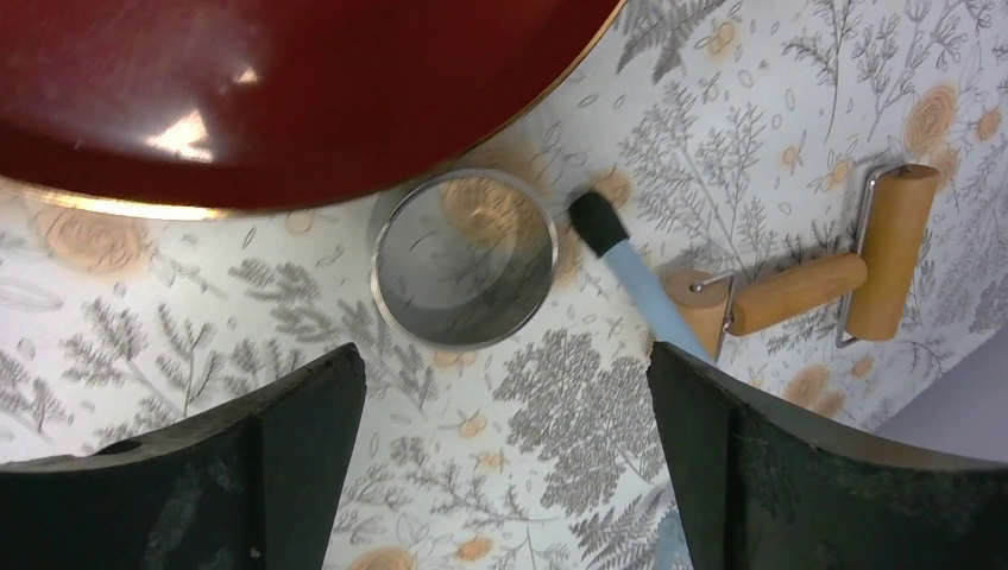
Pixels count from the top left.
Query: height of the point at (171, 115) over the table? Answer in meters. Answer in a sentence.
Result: It's 0.000 m up.
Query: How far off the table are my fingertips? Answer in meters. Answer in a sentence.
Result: I'd estimate 0.082 m.
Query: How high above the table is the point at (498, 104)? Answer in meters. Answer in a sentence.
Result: It's 0.019 m up.
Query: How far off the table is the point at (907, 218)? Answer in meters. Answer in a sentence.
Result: Its height is 0.021 m.
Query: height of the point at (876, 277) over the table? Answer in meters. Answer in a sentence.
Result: Its height is 0.019 m.
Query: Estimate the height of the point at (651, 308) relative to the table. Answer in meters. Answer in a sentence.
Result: It's 0.045 m up.
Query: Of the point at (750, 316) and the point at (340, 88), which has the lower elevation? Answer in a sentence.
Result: The point at (340, 88) is lower.
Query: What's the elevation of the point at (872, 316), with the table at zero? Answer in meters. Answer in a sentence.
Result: Its height is 0.020 m.
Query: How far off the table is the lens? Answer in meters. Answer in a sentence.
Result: The camera is at 0.200 m.
